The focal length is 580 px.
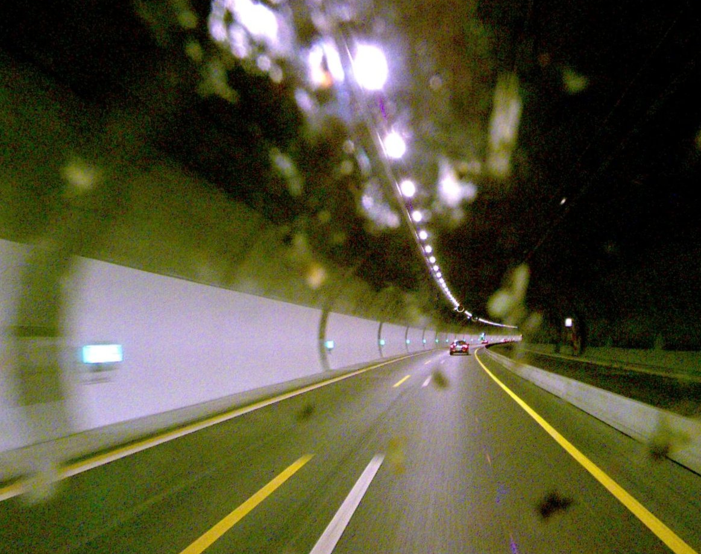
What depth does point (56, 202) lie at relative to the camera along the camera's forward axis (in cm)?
998

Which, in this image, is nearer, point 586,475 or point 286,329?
point 586,475

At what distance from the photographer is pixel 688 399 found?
12536 mm

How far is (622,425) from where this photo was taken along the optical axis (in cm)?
839

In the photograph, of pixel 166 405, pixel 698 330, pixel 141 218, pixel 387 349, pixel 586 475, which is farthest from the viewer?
pixel 387 349

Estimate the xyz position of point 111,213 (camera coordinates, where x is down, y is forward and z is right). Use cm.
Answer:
(-105, 1130, -407)

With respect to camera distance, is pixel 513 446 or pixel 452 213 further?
pixel 452 213

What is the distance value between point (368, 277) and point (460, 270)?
23224 millimetres

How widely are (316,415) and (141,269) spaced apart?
15.3 ft

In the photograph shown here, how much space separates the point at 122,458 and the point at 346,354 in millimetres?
27307

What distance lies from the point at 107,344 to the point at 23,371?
2.18m

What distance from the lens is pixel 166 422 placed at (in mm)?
11322

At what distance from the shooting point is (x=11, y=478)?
7.03 m

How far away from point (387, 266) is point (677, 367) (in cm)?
1783

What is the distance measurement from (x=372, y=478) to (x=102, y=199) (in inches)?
282

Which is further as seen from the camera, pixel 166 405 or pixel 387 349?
pixel 387 349

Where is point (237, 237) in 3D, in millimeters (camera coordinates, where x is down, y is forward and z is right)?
(-983, 16446, -2824)

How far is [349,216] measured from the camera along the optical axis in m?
22.6

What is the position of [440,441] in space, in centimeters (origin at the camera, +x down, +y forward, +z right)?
(239, 832, 137)

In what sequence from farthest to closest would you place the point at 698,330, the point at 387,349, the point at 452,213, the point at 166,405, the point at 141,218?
the point at 387,349 > the point at 452,213 > the point at 698,330 > the point at 166,405 > the point at 141,218

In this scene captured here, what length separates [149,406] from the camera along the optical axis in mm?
12996

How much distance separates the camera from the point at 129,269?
12.6 m

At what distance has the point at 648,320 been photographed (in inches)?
1120
